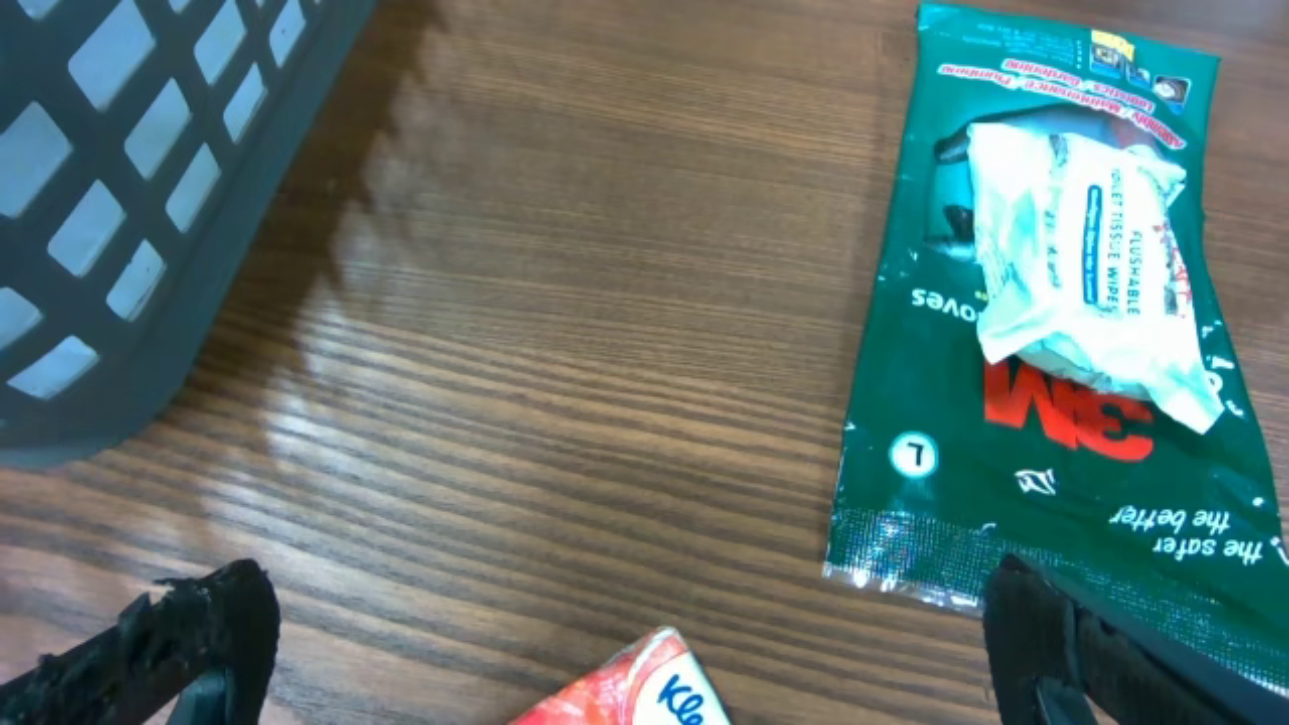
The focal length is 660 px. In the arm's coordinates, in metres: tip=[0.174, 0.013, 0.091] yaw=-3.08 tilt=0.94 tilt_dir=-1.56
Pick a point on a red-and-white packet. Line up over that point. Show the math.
Red-and-white packet: pixel (651, 687)
Spot straight below the gripper: (610, 651)
Offset right in the picture ≈ 0.010 m
Offset up in the picture ≈ -0.010 m
Picture right, in the arm's axes = (cos(yaw), sin(yaw)) = (cos(-3.08), sin(-3.08)) = (-0.998, -0.062)
Picture up, in the arm's axes = (-sin(yaw), cos(yaw)) = (0.062, -0.998)
Move = offset right × picture right + offset up × picture up = 0.010 × (-0.998, -0.062) + (-0.010) × (0.062, -0.998) = (-0.011, 0.009) m
Goal = tip + move = (0.174, 0.013) + (-0.011, 0.009) = (0.163, 0.022) m
Length of the move = √((-0.011)² + 0.009²) = 0.014 m
Lined up before moving (within 0.02 m)? 0.014 < 0.02, so yes
